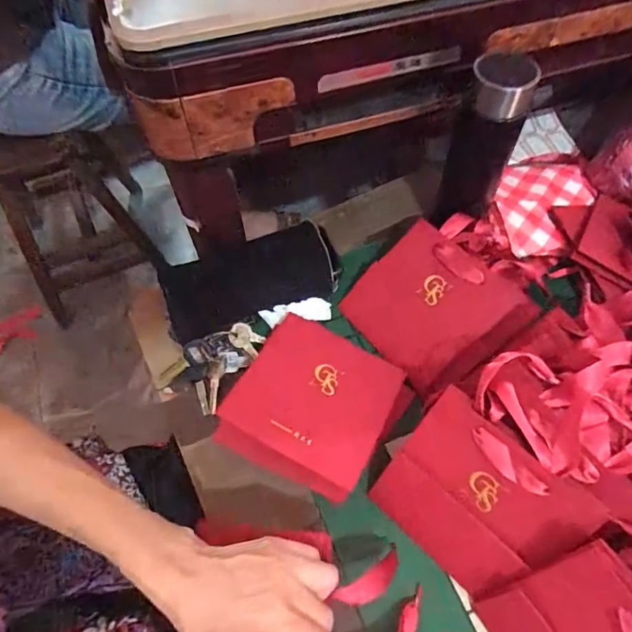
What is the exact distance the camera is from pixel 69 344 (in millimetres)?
1033

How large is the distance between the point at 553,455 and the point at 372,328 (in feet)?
0.725

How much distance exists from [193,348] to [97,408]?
0.637 meters

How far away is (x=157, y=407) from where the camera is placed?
1.019m

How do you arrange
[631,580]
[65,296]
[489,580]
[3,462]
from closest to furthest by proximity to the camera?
[631,580]
[3,462]
[489,580]
[65,296]

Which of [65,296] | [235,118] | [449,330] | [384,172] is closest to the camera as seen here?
[235,118]

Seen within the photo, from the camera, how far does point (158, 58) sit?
1.244ft

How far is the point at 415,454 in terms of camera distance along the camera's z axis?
0.401 metres

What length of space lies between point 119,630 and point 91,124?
701 millimetres

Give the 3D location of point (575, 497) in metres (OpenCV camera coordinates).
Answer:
(0.190, 0.133, 0.342)

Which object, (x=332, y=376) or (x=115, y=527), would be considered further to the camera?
(x=332, y=376)

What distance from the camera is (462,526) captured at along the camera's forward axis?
392 millimetres

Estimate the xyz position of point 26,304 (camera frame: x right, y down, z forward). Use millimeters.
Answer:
(-699, -27, 1127)

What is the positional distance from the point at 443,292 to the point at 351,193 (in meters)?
0.198

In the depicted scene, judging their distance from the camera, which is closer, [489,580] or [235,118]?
[489,580]

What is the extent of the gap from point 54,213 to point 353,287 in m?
0.996

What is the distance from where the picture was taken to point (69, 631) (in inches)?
15.04

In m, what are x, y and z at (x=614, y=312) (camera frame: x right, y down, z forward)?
(0.258, -0.003, 0.404)

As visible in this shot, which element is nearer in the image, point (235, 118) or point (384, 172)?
point (235, 118)

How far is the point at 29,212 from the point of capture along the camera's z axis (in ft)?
3.893

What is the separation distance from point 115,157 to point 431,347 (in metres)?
1.117

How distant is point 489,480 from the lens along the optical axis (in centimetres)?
37.2

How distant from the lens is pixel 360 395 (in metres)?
0.452
